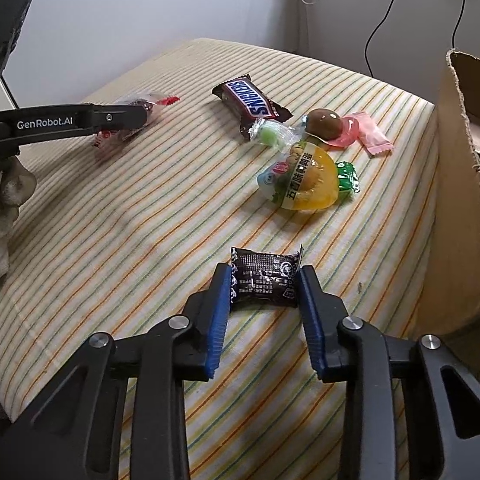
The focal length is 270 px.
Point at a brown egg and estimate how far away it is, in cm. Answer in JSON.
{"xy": [325, 122], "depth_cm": 18.0}
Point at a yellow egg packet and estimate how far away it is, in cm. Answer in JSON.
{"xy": [307, 182], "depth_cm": 14.2}
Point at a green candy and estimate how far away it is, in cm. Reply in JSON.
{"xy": [270, 132], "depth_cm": 17.7}
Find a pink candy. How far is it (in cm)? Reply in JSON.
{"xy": [374, 139], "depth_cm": 18.0}
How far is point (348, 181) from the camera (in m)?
0.15
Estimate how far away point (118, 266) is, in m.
0.13
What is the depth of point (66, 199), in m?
0.17
